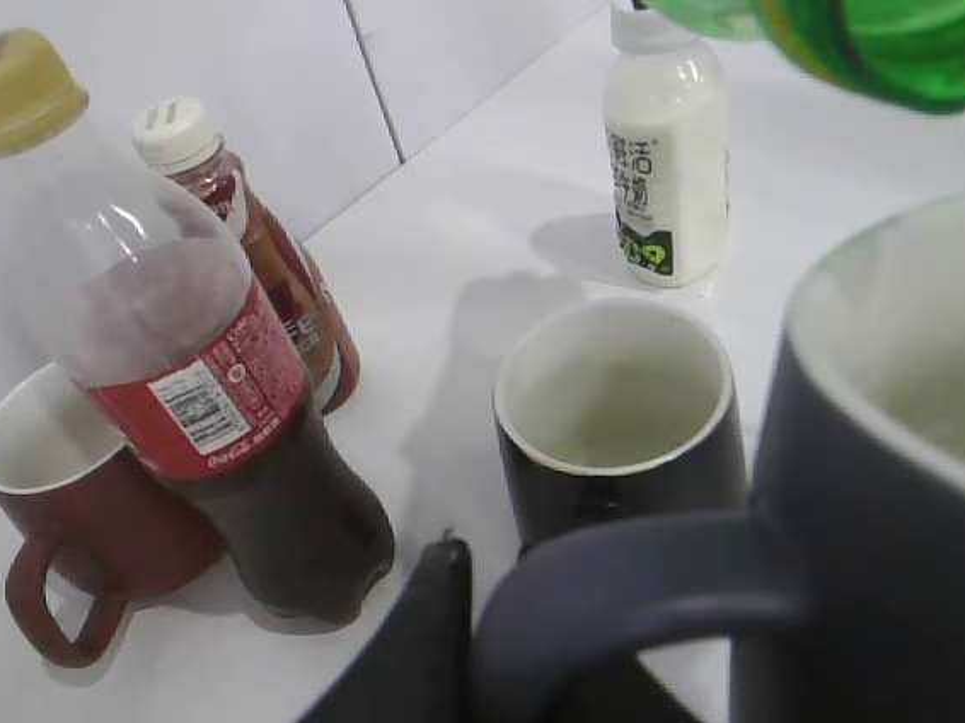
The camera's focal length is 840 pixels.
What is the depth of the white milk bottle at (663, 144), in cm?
39.2
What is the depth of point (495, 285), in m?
0.469
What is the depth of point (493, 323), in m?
0.448
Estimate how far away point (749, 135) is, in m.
0.511
